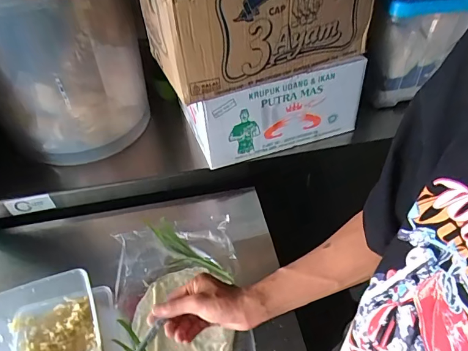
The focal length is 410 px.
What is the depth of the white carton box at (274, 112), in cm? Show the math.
Edge pixels: (187, 122), (365, 73)
Actual size ~ 41.7 cm
Apparent size = sqrt((365 - 187)**2 + (122 - 73)**2) = 185 px
Depth = focal length * actual size / apparent size = 410 * 41.7 / 185 = 92.4 cm
